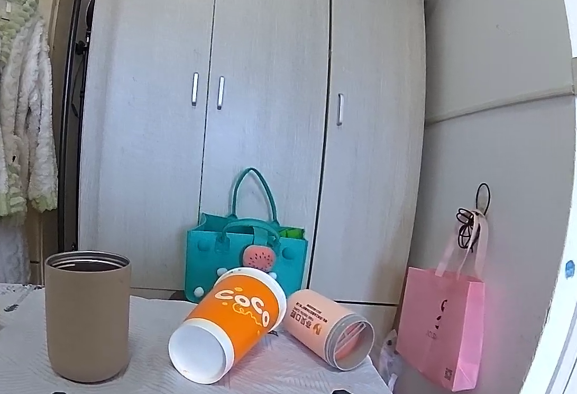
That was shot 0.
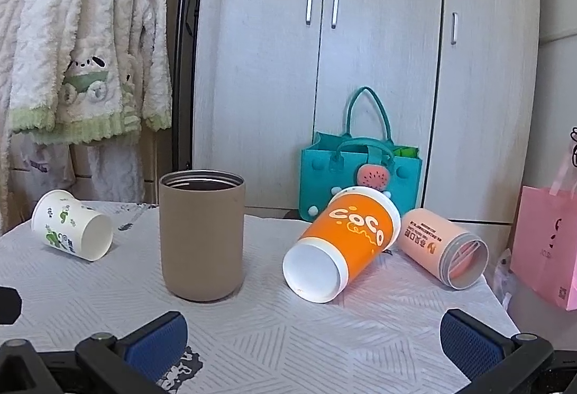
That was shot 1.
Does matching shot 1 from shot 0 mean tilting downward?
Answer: yes
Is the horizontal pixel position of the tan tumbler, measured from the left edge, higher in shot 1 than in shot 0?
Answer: yes
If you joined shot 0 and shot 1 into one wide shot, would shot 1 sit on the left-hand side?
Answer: yes
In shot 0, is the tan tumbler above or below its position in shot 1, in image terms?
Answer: below
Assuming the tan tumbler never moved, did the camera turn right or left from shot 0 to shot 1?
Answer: left
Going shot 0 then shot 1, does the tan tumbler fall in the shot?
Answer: no
